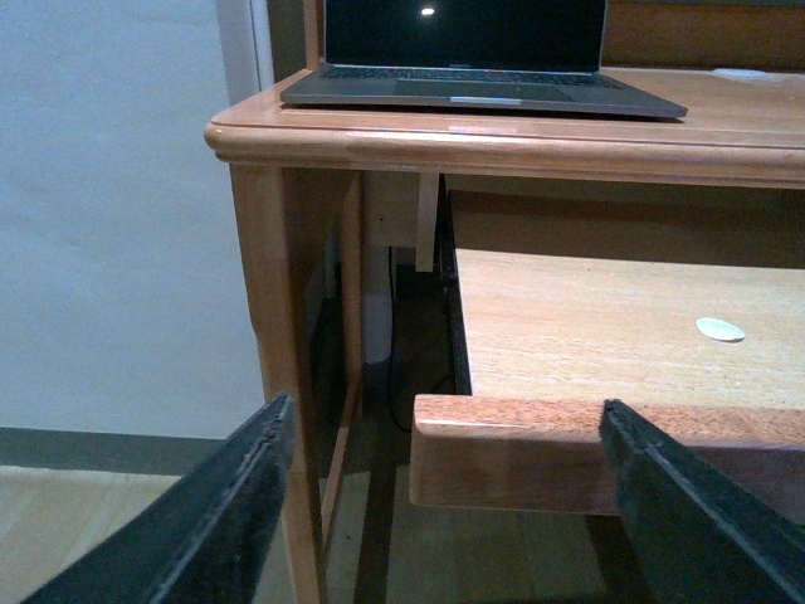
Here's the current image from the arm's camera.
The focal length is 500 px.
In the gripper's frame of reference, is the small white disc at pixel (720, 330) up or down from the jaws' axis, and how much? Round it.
8 centimetres down
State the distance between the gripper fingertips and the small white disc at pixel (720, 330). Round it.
24 centimetres
